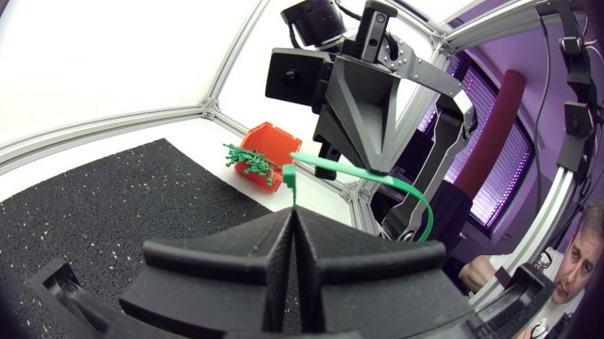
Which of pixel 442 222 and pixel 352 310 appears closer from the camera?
pixel 352 310

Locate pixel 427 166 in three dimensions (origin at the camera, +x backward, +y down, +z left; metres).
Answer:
(-0.399, 0.027, -0.293)

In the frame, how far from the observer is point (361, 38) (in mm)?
135

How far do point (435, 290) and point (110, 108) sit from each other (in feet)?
2.027

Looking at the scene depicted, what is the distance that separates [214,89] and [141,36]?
45.2 cm

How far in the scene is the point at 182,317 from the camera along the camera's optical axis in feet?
0.080

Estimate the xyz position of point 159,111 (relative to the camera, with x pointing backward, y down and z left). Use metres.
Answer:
(-0.560, -0.130, 0.410)

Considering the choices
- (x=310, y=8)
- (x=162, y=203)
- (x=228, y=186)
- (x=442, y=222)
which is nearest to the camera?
(x=310, y=8)

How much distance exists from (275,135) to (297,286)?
0.502m

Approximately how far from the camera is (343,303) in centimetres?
3.0

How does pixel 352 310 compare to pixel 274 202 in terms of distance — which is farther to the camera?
pixel 274 202

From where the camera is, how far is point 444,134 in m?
0.372

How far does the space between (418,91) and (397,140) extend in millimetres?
210

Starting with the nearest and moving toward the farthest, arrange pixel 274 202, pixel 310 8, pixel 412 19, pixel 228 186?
pixel 310 8 < pixel 228 186 < pixel 274 202 < pixel 412 19

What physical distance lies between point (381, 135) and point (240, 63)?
820 mm

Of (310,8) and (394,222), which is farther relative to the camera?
(394,222)

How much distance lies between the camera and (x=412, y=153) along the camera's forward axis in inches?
68.79

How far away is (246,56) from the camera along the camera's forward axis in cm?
79.1

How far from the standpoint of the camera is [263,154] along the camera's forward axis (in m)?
0.721

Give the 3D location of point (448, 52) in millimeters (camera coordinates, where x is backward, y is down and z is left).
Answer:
(-599, -395, -605)

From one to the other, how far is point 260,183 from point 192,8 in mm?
542

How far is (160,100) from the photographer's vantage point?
568 millimetres

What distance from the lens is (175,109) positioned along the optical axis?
638mm
